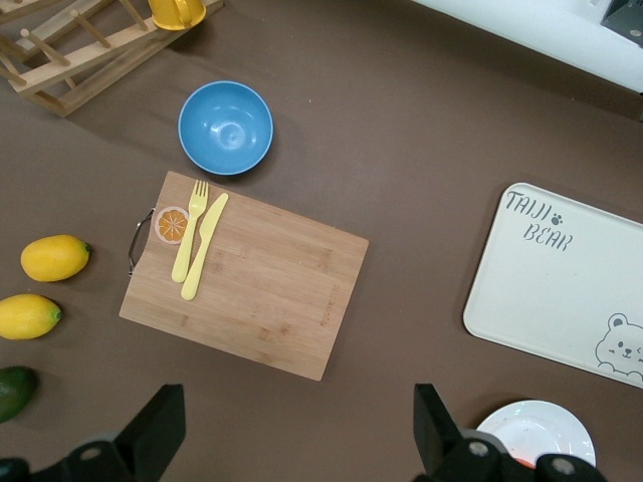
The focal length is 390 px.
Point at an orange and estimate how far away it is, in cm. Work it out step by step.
Position in the image: (171, 223)
Edges: (166, 242), (174, 205)
Size in the image = √((174 − 166)² + (242 − 205)²) = 38 px
Physical size ≈ 5.7 cm
Depth = focal length × physical size / size in the image = 390 × 5.7 / 38 = 58.5 cm
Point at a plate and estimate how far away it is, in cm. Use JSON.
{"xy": [532, 427], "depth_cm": 65.3}
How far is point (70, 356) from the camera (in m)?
0.602
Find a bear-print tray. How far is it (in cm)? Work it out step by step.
Position in the image: (557, 293)
Edges: (550, 358), (597, 209)
Size in the image = √((597 − 550)² + (358 − 209)²) = 156 px
Physical size ≈ 26.4 cm
Depth = focal length × physical size / size in the image = 390 × 26.4 / 156 = 66.0 cm
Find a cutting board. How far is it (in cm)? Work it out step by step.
Position in the image: (268, 305)
Edges: (146, 243), (344, 311)
Size in the image = √((344 − 146)² + (311 − 243)²) = 209 px
Physical size ≈ 32.3 cm
Depth = focal length × physical size / size in the image = 390 × 32.3 / 209 = 60.3 cm
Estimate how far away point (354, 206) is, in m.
0.626
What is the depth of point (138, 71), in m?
0.596
